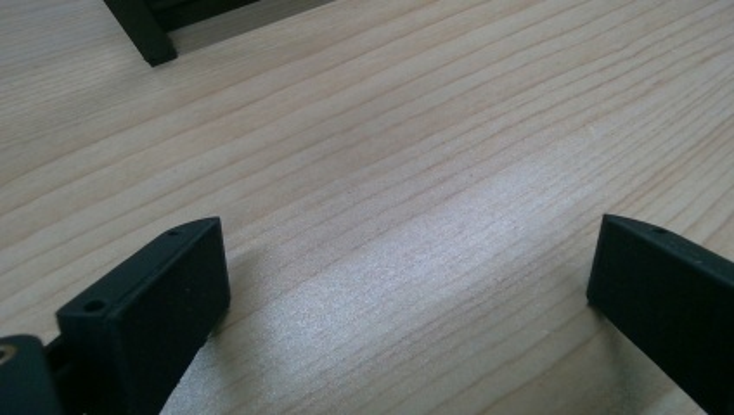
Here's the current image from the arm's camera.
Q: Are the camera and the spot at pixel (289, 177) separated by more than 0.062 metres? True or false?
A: true
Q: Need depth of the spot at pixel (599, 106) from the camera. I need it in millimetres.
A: approximately 136 millimetres
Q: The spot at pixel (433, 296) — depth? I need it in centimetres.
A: approximately 10.5 centimetres
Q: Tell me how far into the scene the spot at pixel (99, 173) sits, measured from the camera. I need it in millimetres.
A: approximately 125 millimetres
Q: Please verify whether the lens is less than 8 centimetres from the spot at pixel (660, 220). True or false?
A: false
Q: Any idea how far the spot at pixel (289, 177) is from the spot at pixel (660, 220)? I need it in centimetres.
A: approximately 11.7 centimetres
